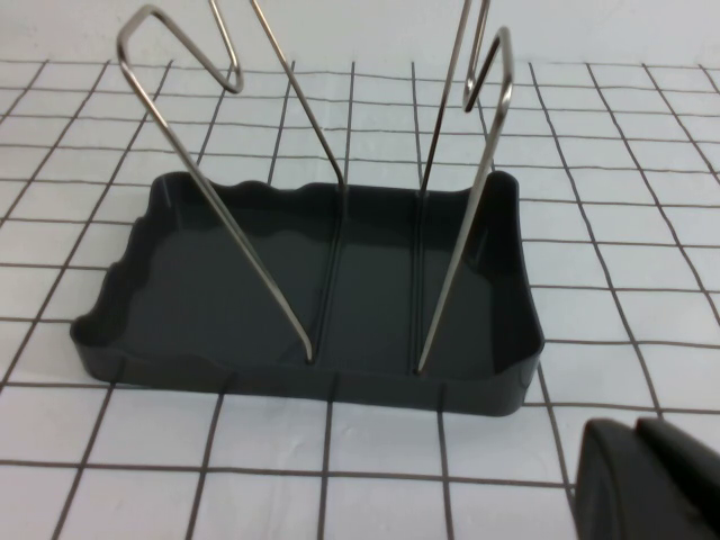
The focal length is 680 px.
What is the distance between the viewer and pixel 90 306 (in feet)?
1.127

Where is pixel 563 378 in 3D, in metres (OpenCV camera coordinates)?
(0.099, 0.045, 0.331)

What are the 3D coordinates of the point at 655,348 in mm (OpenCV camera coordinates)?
(151, 32, 350)

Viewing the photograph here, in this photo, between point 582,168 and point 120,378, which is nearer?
point 120,378

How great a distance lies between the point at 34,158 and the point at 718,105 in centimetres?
50.5

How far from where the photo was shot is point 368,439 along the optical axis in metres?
0.298

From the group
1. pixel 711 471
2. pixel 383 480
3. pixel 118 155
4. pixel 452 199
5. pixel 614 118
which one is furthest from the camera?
pixel 614 118

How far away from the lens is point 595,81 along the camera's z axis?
558mm

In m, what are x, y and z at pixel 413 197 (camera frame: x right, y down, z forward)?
(0.032, -0.051, 0.393)

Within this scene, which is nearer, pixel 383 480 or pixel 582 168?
pixel 383 480

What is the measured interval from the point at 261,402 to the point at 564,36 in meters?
0.419

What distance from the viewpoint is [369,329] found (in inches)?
13.51

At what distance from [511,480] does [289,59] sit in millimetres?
394

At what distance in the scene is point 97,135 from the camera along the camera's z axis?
46.2cm

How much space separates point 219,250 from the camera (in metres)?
0.381

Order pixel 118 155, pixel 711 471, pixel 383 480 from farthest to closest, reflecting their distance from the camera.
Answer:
pixel 118 155 → pixel 383 480 → pixel 711 471

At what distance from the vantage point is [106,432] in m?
0.293

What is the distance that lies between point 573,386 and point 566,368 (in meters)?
0.011

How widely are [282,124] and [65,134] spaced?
14.5 centimetres

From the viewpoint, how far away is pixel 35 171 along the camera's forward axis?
1.404ft

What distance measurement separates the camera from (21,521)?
26.2cm

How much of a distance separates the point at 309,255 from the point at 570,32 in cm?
32.9

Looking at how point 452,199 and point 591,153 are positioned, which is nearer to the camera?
point 452,199
